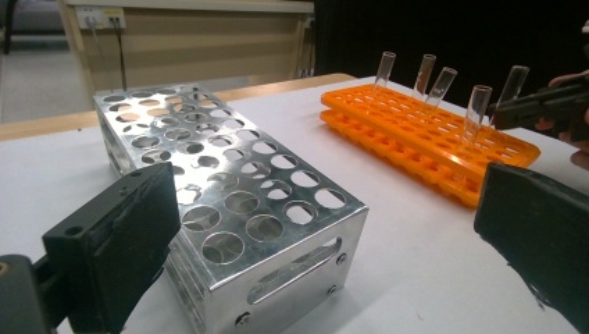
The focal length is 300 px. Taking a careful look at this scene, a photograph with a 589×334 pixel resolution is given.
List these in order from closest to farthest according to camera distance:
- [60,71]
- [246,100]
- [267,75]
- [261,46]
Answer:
[246,100], [261,46], [267,75], [60,71]

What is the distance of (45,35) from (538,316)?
4.317 meters

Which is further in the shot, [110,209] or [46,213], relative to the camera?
[46,213]

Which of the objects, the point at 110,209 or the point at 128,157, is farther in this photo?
the point at 128,157

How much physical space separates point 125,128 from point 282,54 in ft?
5.899

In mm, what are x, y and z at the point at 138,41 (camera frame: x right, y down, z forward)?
(-726, -586, 1394)

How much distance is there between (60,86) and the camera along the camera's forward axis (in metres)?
2.259

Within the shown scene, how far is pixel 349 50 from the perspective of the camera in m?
1.519

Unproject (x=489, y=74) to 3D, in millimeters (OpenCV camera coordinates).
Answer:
(684, -324, 1046)

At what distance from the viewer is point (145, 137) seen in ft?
0.723

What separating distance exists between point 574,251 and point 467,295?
0.188 metres

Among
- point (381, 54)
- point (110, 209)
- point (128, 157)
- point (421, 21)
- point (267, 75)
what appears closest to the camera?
point (110, 209)

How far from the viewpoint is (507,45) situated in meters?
0.987

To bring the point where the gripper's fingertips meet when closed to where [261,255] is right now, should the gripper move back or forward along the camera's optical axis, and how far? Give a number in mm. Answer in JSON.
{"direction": "forward", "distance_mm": 29}

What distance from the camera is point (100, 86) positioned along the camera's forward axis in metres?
1.399

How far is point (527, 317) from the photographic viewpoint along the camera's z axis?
21.0 cm

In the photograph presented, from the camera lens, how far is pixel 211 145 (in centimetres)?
21.9

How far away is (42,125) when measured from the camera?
40.7 centimetres

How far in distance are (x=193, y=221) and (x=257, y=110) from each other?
1.113 ft

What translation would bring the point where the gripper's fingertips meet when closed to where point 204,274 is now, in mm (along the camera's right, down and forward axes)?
(-48, 44, 17)

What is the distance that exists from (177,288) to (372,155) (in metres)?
0.280

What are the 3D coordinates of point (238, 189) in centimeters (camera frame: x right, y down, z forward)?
(-3.3, 1.4, 17.9)

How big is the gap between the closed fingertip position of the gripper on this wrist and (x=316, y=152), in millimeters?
268

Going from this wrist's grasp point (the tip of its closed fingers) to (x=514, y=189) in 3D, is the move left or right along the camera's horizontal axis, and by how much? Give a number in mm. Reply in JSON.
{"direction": "right", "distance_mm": 47}

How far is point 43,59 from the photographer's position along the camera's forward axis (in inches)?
109.65

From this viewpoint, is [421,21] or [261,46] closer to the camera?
[421,21]

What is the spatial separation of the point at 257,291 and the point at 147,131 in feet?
0.495
